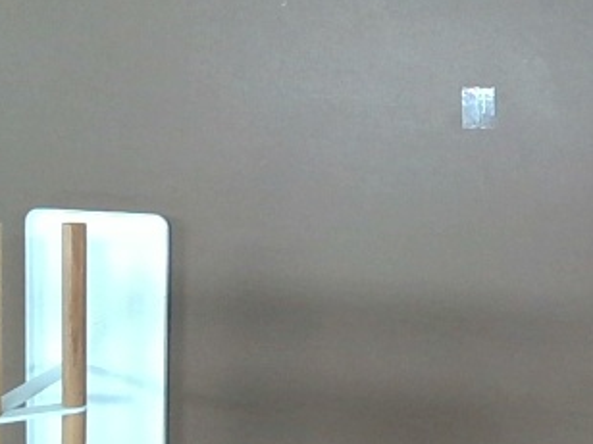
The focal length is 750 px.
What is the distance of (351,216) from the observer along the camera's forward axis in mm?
565

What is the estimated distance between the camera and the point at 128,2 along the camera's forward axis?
22.67 inches

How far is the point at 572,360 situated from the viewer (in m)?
0.549

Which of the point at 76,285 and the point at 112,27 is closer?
the point at 76,285

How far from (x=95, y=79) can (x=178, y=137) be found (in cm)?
7.4

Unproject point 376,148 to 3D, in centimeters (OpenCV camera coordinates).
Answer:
(6.1, -5.5, 55.8)

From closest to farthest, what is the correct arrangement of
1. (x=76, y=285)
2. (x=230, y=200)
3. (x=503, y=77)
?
(x=76, y=285) < (x=503, y=77) < (x=230, y=200)

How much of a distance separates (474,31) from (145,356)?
350 millimetres

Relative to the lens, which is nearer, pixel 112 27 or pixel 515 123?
pixel 515 123

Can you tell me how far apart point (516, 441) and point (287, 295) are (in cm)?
21.2

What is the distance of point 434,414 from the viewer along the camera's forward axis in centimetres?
56.7

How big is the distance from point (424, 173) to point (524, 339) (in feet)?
0.488

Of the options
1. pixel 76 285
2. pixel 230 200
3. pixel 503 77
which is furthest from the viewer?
pixel 230 200

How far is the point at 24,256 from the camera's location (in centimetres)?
60.0

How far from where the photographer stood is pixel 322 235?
56.9 centimetres

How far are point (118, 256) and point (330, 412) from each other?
20.1 cm

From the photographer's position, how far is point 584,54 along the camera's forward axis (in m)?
0.532

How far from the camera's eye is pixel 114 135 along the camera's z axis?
585 millimetres

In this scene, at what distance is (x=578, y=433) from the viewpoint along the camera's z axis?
0.553m

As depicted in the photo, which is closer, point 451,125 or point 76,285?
point 76,285

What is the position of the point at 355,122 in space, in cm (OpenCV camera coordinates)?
(4.5, -7.4, 55.9)

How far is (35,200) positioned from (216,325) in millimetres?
166

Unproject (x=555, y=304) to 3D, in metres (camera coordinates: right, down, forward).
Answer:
(0.198, 0.063, 0.548)
